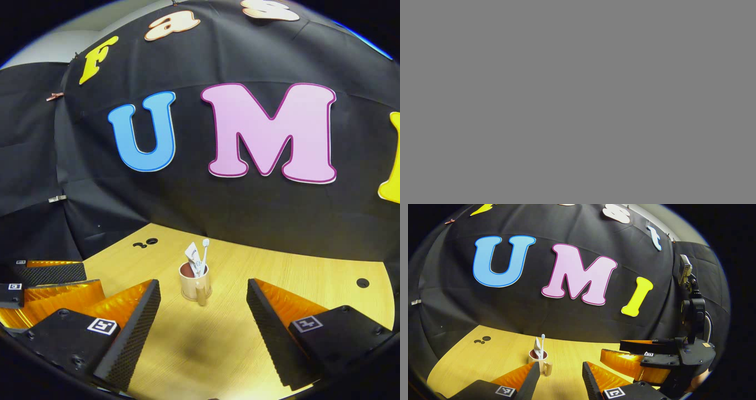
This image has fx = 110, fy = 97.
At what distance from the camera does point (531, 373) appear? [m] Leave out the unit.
0.090
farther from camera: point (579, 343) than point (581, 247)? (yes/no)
Yes
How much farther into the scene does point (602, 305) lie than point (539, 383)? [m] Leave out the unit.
0.362
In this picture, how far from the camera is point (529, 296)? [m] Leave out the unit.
0.519
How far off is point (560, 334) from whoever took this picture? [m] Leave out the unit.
0.685
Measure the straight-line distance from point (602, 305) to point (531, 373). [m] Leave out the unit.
0.593
